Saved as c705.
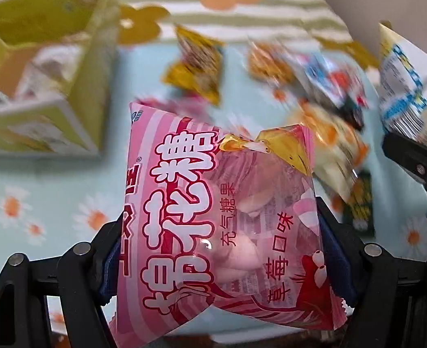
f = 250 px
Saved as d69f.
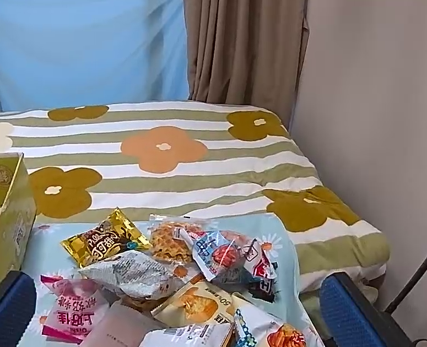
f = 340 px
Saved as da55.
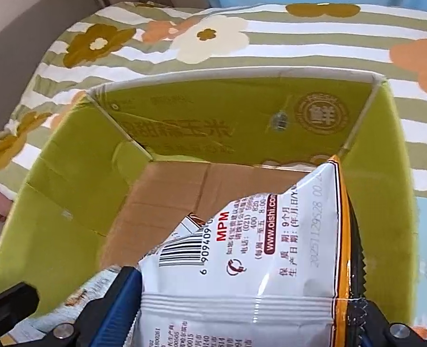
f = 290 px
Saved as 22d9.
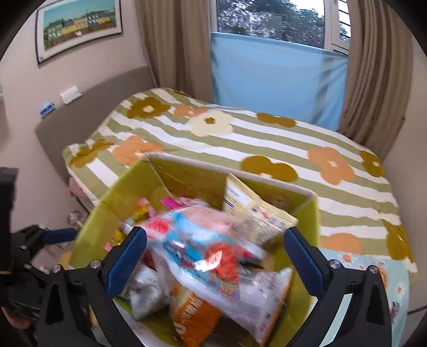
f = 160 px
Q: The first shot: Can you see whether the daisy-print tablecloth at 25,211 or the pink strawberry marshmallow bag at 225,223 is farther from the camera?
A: The daisy-print tablecloth is more distant.
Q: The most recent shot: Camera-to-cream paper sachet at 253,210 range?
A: 20.6 centimeters.
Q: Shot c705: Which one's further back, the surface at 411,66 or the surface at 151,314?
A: The surface at 411,66 sits farther back.
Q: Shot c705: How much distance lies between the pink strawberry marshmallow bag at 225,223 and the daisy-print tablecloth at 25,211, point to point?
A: Roughly 29.8 centimeters.
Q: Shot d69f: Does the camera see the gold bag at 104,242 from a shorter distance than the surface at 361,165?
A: yes
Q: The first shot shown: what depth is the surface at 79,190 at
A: About 27.1 centimeters from the camera.
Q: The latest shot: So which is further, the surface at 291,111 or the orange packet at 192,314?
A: My answer is the surface at 291,111.
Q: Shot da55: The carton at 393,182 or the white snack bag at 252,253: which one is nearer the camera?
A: That's the white snack bag.
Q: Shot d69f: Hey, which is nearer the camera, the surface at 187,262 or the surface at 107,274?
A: It's the surface at 107,274.
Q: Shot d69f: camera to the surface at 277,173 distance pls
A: Roughly 105.5 centimeters from the viewpoint.
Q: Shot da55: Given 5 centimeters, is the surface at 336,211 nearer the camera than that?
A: no
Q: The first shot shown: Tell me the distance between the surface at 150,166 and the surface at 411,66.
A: Just about 16.7 centimeters.
